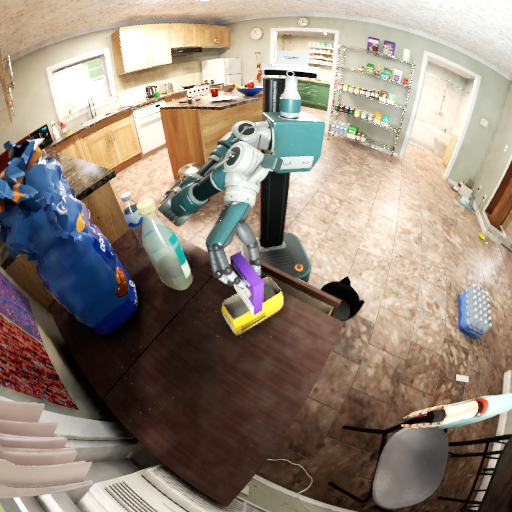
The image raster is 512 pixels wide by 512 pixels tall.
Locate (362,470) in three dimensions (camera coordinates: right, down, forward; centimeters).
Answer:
(55.8, 112.4, 66.4)

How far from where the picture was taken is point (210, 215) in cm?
195.8

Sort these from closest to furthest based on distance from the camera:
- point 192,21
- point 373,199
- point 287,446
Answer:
point 287,446
point 373,199
point 192,21

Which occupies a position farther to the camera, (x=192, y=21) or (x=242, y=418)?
(x=192, y=21)

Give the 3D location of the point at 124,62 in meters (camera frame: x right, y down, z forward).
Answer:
(-1.889, -2.780, 1.886)

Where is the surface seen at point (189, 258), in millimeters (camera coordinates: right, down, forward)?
(-203, 8, 654)

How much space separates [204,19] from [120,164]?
3.457 meters

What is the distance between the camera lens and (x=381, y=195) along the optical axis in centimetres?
224.9

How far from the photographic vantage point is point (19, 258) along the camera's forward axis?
0.482 m

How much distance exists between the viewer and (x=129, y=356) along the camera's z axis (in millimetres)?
451

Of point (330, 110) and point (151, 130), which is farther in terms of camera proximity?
point (330, 110)

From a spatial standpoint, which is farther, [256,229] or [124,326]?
[256,229]

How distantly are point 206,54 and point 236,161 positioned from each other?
5.020m

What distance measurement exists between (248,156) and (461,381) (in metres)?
1.858

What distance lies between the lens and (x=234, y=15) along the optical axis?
7.810 feet

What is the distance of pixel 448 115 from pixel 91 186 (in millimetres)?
7530

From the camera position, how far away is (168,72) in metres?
2.823

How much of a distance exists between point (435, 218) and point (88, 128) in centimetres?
446.4

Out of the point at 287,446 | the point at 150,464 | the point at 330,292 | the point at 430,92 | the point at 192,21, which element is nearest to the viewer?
the point at 150,464

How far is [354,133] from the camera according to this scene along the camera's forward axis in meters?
3.072

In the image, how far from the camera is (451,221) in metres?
2.007

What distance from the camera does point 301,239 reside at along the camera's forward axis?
68.92 inches

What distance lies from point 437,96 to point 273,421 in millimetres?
7405
